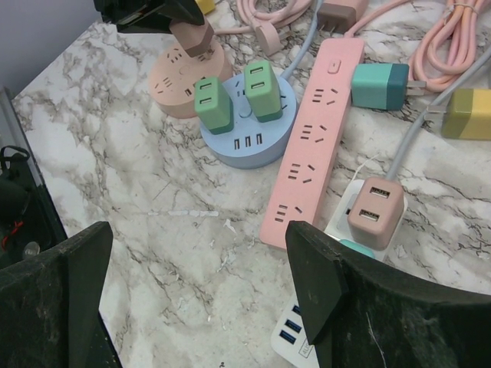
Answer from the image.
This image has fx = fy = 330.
If the picture were mirrored vertically, on which side of the olive-yellow USB charger plug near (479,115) would the pink power strip show up, right or left?
=> left
To move the olive-yellow USB charger plug onto the spot of the pink power strip by the shortest path, which way does it go in the image, left or right?
=> left
